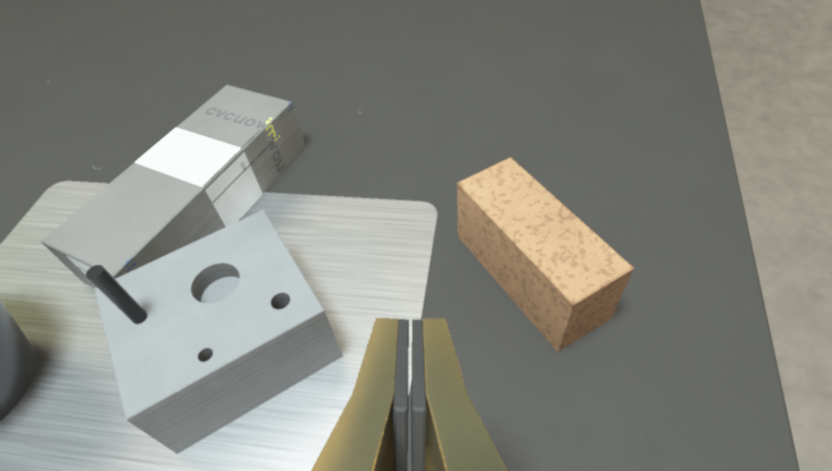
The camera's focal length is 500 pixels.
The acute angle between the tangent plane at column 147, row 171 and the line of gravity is 90°.
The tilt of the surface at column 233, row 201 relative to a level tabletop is 90°.
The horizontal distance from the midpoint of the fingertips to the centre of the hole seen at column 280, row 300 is 10.4 centimeters.
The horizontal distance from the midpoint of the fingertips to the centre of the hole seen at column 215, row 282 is 13.8 centimeters.
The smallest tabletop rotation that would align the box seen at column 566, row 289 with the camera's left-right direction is 59°.
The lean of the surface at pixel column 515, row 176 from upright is 90°.
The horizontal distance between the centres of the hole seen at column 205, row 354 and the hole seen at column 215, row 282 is 4.0 centimeters.
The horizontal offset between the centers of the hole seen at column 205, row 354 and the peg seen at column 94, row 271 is 4.3 centimeters.
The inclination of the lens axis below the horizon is 50°.
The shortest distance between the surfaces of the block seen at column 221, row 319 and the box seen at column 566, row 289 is 9.8 centimeters.
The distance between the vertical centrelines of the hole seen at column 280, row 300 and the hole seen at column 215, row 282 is 3.7 centimeters.
